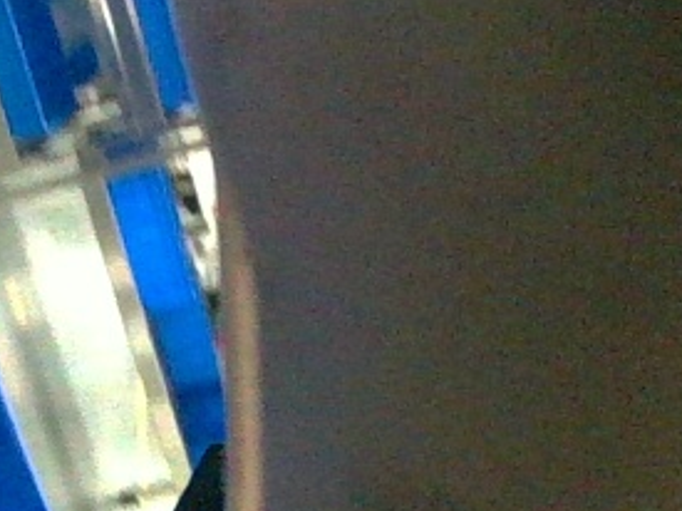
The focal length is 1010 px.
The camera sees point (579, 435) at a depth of 6.0 centimeters.
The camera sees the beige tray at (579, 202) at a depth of 5.7 centimeters.
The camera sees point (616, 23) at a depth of 5.3 centimeters.
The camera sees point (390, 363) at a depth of 6.4 centimeters.
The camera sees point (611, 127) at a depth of 5.5 centimeters.
